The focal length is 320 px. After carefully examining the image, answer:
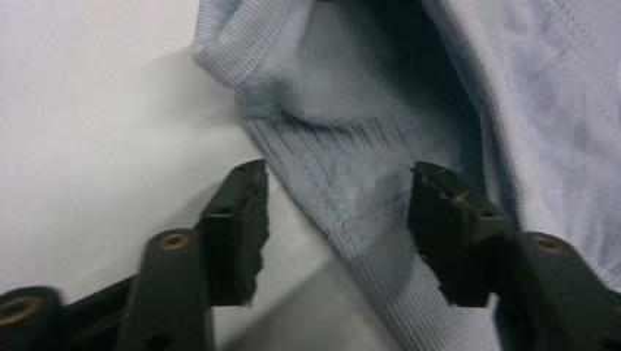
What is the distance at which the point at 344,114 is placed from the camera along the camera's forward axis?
0.326 feet

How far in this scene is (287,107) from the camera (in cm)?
9.5

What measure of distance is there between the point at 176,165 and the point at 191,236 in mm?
53

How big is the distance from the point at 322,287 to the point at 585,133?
0.415 ft

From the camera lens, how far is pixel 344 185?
9.6 centimetres

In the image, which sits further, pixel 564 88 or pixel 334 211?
pixel 564 88

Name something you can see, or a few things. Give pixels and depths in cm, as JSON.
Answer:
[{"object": "garment", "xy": [352, 167], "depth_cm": 9.8}]

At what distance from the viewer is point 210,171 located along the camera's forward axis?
112 mm

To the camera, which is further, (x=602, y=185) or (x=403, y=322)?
(x=602, y=185)

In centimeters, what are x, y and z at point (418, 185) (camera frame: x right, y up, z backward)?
(3.0, -0.3, -8.8)

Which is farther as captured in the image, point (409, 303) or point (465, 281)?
point (409, 303)

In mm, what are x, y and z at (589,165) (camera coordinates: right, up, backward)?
(108, 4, -123)

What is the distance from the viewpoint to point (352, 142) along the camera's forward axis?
0.333 feet

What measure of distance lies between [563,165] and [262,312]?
0.399 ft

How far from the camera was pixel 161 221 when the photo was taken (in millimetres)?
102

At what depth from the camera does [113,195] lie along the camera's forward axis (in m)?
0.103

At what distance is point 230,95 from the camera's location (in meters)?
0.127

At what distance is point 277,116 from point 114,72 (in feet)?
0.241
